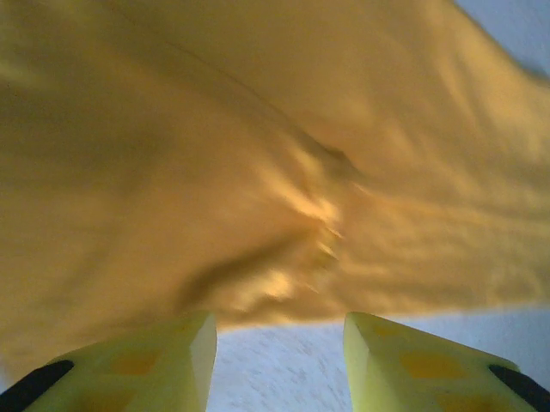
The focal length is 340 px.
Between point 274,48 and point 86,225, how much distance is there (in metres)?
0.113

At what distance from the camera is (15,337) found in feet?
0.465

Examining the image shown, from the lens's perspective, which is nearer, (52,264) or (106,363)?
(106,363)

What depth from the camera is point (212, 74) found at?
0.459 ft

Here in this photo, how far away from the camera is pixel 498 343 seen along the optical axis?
0.366 meters

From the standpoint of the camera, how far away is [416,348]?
70 mm

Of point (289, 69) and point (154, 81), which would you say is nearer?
point (154, 81)

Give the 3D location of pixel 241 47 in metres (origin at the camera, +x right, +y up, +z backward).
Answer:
(-0.014, 0.068, -0.144)

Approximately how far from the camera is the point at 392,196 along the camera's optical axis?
0.701 ft

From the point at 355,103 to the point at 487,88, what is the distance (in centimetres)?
11.2

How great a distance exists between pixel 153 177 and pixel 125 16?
60 millimetres

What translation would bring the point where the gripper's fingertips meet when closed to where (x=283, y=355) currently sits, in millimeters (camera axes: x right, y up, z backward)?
(4, -65, -126)

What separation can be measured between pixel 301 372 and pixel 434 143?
0.180 metres

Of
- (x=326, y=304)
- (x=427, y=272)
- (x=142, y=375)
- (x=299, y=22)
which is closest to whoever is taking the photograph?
(x=142, y=375)

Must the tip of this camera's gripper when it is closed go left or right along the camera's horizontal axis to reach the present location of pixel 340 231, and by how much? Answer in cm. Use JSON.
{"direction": "right", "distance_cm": 3.8}

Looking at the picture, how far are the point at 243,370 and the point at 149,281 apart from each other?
0.312 ft

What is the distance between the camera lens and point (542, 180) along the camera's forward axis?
0.296 metres

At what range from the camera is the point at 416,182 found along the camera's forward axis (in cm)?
22.1

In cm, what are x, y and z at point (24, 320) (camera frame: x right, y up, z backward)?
(-10.6, -4.9, -14.0)

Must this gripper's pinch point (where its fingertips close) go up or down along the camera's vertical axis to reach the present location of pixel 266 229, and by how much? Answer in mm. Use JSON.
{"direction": "up", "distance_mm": 22}

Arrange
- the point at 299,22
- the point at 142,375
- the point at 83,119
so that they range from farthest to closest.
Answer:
the point at 299,22 → the point at 83,119 → the point at 142,375

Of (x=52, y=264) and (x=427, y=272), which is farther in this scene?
(x=427, y=272)

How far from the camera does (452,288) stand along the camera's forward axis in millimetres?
285

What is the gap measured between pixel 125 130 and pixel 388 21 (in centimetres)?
14.2

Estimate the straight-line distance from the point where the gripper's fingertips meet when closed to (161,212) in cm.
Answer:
8.2

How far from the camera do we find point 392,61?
183mm

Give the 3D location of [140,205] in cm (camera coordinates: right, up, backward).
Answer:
(-5.8, 0.0, -14.3)
